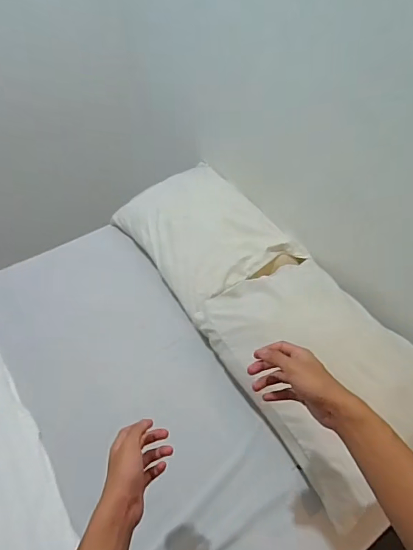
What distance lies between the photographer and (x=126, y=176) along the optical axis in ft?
5.00

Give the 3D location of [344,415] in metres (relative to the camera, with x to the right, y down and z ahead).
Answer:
(0.168, 0.172, 0.492)

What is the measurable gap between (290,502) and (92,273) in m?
0.96

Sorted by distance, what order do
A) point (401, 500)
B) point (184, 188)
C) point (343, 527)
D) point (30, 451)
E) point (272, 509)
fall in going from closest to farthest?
1. point (401, 500)
2. point (343, 527)
3. point (272, 509)
4. point (30, 451)
5. point (184, 188)

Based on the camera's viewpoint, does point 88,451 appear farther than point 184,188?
No

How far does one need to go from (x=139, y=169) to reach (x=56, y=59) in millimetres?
420

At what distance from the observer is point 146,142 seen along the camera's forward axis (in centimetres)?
153.4

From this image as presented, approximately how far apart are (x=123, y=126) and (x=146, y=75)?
18.9cm

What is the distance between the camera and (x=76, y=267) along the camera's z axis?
1.42 meters

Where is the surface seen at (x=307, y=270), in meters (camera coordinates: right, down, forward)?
(0.284, -0.012, 1.158)

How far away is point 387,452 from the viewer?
1.468ft

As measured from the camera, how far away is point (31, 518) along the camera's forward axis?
2.640ft

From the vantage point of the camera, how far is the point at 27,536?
2.560 ft

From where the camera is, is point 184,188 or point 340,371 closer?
point 340,371

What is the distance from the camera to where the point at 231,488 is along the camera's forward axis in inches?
33.29

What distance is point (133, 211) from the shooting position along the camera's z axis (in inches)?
55.08

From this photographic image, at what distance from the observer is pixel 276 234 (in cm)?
129.5

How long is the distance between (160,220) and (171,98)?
518 mm

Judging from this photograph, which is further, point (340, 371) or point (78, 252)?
point (78, 252)

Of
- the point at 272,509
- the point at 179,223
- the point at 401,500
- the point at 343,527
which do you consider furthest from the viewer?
the point at 179,223

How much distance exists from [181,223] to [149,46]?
0.68 meters

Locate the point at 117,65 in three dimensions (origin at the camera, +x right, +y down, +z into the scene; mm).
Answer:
(-303, -708, 1447)

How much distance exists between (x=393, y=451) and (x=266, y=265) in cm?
77.4
